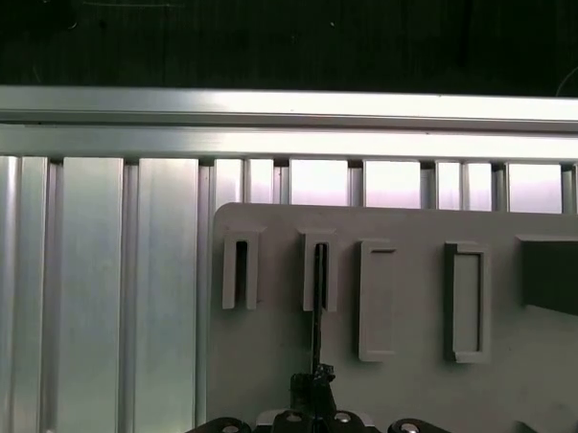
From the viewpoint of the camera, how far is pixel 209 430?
0.10m

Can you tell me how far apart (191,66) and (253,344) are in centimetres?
99.0

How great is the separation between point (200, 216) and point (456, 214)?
13.4 cm

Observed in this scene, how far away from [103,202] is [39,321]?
0.07m

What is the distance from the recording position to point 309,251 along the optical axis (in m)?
0.17

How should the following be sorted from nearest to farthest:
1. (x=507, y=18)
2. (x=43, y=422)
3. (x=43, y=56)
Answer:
(x=43, y=422), (x=43, y=56), (x=507, y=18)

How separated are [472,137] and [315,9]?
3.287ft

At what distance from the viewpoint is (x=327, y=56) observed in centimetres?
105.1

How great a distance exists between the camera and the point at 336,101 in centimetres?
20.4

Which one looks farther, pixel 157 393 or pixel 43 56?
pixel 43 56

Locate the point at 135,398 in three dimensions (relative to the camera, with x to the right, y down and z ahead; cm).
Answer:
(-7.9, 9.3, 18.9)

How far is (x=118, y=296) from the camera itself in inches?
7.53

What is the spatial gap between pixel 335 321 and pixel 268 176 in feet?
0.27

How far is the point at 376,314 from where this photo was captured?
184mm

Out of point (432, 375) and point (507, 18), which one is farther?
point (507, 18)

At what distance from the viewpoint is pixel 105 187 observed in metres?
0.20

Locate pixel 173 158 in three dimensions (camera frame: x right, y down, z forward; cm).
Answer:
(-6.1, -3.0, 19.9)

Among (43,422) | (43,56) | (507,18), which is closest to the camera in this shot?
(43,422)

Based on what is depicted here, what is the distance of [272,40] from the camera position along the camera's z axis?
41.12 inches

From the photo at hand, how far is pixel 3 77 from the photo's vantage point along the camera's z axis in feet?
3.29

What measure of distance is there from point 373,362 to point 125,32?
44.02 inches

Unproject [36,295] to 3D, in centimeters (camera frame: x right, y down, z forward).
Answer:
(-12.9, 4.0, 18.9)
